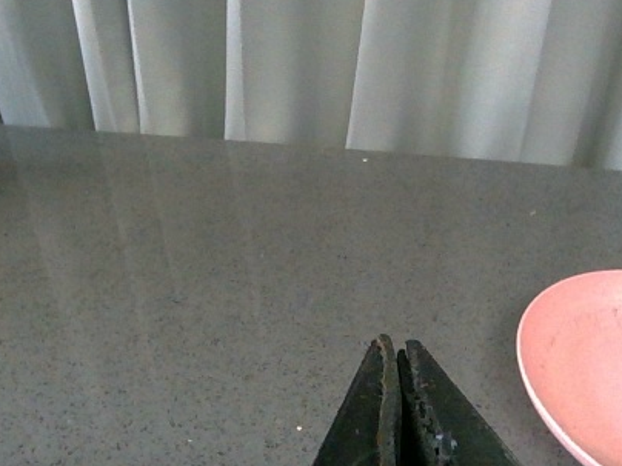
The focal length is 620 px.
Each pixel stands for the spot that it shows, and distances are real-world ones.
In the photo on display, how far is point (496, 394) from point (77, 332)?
308mm

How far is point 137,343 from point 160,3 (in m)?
0.41

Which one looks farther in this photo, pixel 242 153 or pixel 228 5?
pixel 242 153

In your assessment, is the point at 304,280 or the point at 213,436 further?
the point at 304,280

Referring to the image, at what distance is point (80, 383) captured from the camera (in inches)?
16.68

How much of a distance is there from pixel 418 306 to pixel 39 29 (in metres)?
0.57

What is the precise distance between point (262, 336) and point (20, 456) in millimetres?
173

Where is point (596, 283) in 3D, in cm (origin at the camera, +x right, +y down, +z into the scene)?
(22.5, 4.0, 47.4)

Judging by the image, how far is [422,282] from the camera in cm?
51.4

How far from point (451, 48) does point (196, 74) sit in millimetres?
304

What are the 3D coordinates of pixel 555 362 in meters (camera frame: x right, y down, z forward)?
(0.172, 0.091, 0.424)

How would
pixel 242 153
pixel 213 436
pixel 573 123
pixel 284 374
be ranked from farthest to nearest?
pixel 242 153 > pixel 573 123 > pixel 284 374 > pixel 213 436

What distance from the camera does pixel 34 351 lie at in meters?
0.45

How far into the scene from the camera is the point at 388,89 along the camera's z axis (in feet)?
2.28

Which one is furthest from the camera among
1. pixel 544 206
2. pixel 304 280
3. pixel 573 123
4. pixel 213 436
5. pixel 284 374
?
pixel 573 123

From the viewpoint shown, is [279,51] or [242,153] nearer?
[279,51]

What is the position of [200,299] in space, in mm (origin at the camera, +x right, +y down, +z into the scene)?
(-89, 54, 502)

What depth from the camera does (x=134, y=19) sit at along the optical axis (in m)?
0.69

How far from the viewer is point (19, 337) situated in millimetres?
468

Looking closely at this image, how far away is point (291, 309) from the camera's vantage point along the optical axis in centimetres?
48.7

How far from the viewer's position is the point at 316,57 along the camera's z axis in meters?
0.71

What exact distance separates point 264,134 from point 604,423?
0.51 meters

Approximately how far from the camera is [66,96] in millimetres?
802
